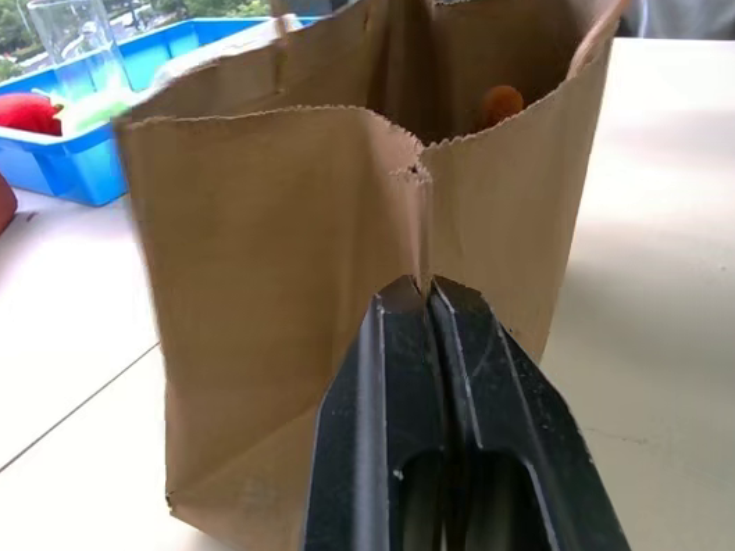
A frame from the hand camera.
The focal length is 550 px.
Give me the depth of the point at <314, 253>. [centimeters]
Close to 13.7 cm.

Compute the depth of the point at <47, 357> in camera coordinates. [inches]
Somewhere near 11.5 in.

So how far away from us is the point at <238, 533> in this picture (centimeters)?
17.4 cm or so.

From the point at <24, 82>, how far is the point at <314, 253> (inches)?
About 20.8 in.

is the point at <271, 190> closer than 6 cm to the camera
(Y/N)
N

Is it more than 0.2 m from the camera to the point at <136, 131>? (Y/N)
N

